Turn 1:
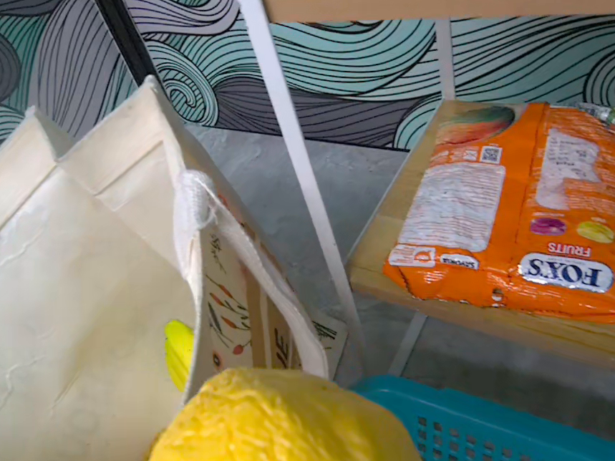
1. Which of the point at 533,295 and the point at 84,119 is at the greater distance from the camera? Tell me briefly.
That's the point at 84,119.
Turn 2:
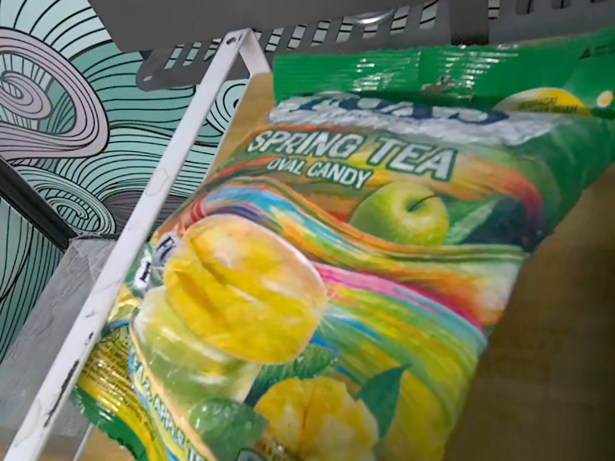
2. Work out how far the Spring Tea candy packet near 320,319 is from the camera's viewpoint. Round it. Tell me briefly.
11 cm.
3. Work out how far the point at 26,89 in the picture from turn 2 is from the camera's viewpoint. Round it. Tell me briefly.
The point at 26,89 in the picture from turn 2 sits about 58 cm away.
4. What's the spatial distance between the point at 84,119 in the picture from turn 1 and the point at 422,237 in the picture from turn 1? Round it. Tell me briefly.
Straight line: 68 cm.
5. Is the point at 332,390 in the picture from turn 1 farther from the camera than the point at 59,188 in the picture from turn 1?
No.
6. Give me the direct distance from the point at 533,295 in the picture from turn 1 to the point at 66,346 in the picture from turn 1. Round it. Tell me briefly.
Approximately 33 cm.
